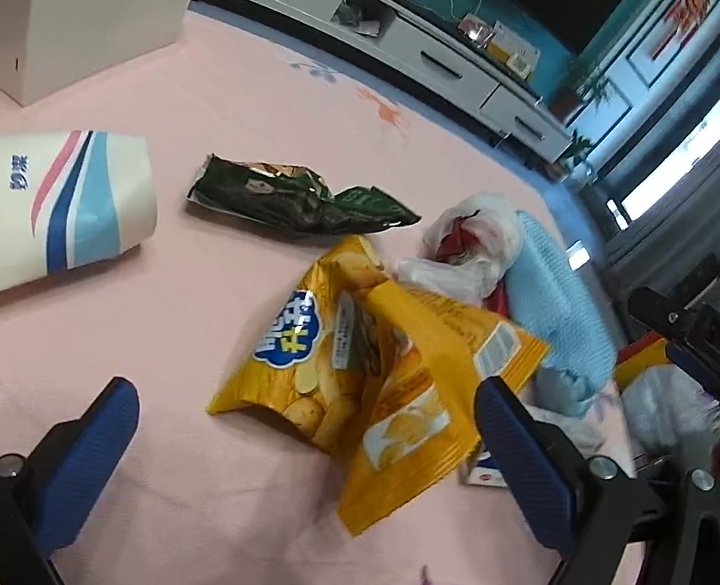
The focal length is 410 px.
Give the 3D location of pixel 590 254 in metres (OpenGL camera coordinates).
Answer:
(1.308, 0.188, -2.056)

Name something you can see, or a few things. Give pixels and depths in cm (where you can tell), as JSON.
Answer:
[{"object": "yellow chip bag", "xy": [374, 364]}, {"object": "dark green wrapper", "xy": [293, 193], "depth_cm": 21.7}, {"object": "paper cup", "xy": [65, 210], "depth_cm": 13.5}, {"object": "pink cloth", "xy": [219, 116], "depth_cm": 28.2}]

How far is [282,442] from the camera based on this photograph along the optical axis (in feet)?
0.58

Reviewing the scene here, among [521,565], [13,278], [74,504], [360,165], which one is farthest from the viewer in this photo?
[360,165]

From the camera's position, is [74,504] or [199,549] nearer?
[74,504]

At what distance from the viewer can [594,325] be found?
0.29 metres

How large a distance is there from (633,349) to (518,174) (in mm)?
1136

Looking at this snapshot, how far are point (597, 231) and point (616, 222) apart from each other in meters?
0.16

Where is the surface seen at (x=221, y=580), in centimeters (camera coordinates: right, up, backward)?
(-5.0, -11.7, -12.8)

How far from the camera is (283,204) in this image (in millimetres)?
221

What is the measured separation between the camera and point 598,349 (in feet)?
0.90

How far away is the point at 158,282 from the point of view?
185 millimetres

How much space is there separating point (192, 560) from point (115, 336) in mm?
103

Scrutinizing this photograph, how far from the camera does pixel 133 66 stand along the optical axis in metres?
0.26

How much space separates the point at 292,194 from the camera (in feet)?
0.71

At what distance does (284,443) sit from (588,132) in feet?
9.28

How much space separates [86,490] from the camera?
6.8 centimetres

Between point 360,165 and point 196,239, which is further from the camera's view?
point 360,165
